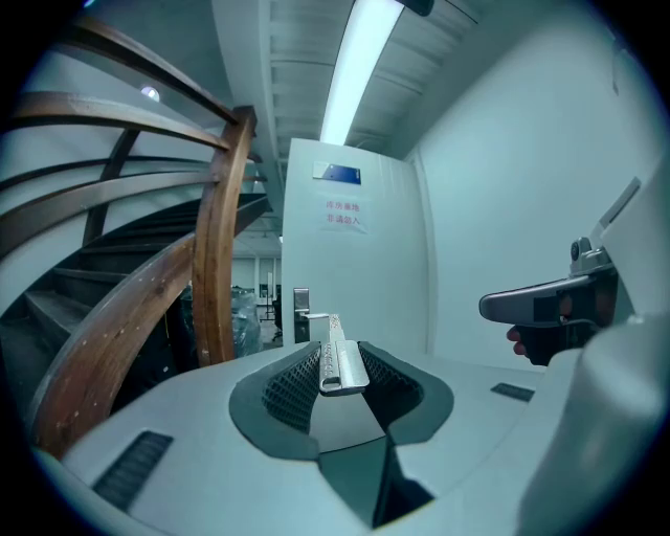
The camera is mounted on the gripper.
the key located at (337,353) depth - 9.6 cm.
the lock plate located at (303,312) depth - 70.4 cm.
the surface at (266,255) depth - 325.5 cm.
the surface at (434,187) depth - 82.5 cm.
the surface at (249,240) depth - 318.5 cm.
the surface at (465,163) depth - 60.4 cm.
